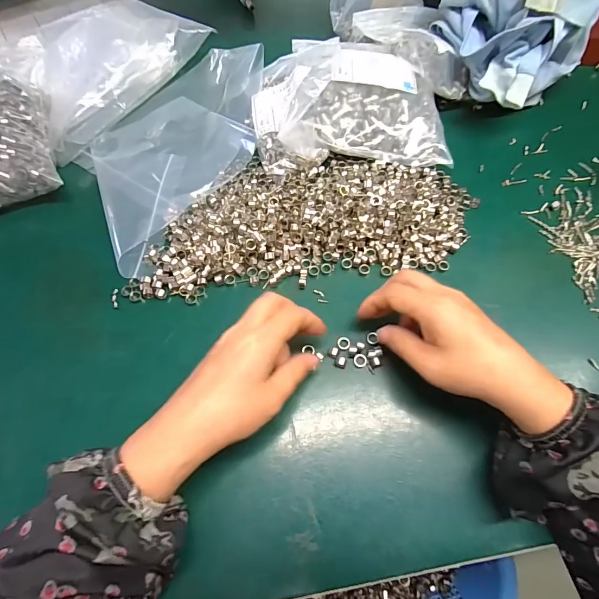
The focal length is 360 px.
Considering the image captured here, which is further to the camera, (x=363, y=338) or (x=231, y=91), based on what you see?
(x=231, y=91)

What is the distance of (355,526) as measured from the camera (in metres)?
0.26

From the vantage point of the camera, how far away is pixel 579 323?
1.021ft

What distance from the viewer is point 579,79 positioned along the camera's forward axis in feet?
1.53

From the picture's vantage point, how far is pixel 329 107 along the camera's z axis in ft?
1.26

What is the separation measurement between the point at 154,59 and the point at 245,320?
14.49 inches

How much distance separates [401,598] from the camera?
34.8 centimetres

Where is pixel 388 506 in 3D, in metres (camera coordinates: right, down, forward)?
(0.064, 0.146, 0.260)

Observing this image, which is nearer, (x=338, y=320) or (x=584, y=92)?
(x=338, y=320)

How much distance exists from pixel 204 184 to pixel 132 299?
0.14 m

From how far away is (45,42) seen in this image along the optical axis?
1.457 feet

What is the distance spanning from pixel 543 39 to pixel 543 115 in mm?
95

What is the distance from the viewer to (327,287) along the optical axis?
0.34 m

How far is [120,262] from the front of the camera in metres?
0.34

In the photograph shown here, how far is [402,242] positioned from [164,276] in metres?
0.23

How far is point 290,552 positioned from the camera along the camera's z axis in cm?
25.4

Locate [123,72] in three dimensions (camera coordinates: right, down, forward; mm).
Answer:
(-200, -261, 415)

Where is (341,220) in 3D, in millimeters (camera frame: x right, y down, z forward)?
(41, -78, 342)

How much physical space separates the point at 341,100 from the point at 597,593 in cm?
46.8

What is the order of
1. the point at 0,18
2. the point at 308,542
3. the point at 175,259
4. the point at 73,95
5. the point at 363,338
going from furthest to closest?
the point at 0,18 > the point at 73,95 > the point at 175,259 > the point at 363,338 > the point at 308,542

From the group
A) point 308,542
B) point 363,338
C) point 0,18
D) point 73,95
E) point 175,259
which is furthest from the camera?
point 0,18

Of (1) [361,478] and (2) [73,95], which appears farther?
(2) [73,95]

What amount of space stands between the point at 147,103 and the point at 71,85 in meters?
0.08
